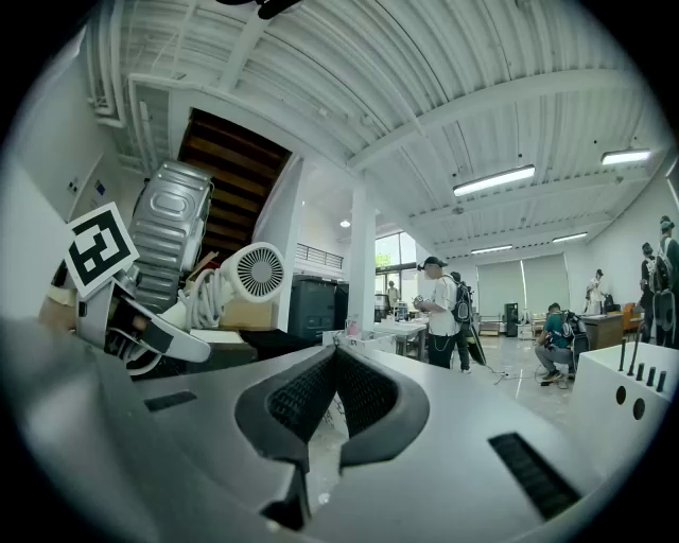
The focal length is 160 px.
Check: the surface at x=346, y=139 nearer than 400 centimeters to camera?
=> yes
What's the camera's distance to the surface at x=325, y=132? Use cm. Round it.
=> 160 centimeters
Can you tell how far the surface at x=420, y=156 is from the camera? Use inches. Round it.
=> 69 inches
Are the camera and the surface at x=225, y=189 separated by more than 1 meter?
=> yes
